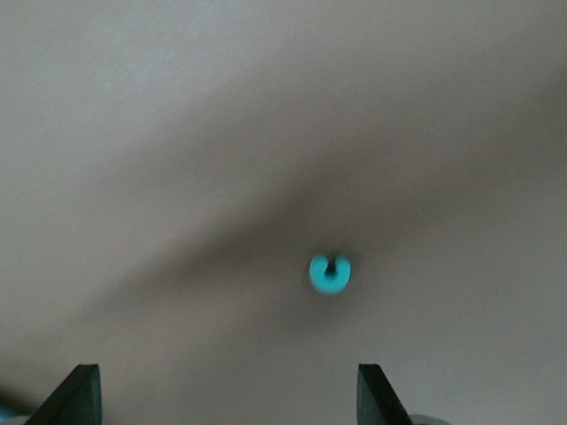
Taking depth into account, what's the distance between the spot at <119, 256> and the spot at <565, 112> (inches)? Return JSON. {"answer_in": 11.3}
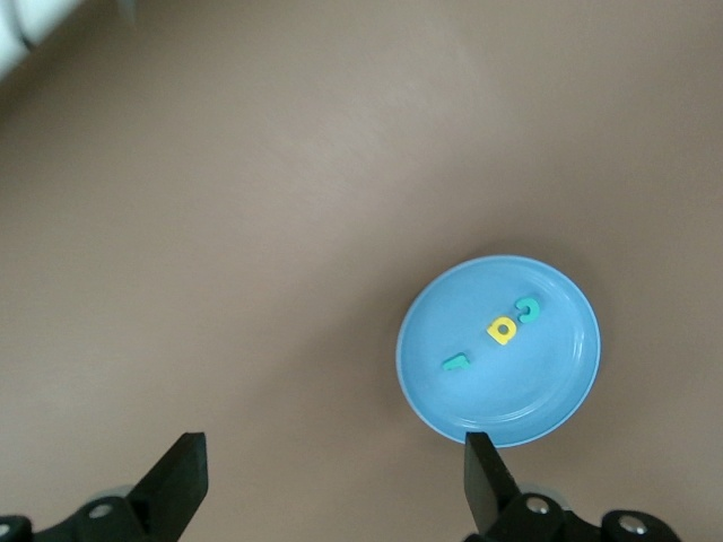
Taking depth into account, what's the distance between the spot at <295, 270> and the spot at <267, 123> (inches)? Return JSON. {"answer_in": 5.6}
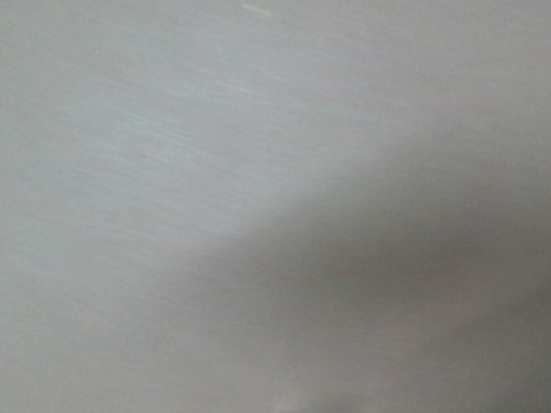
Taking depth into account, what's the distance between the spot at <479, 263> and the spot at <97, 230> (inches)? Return JSON. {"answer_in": 3.5}
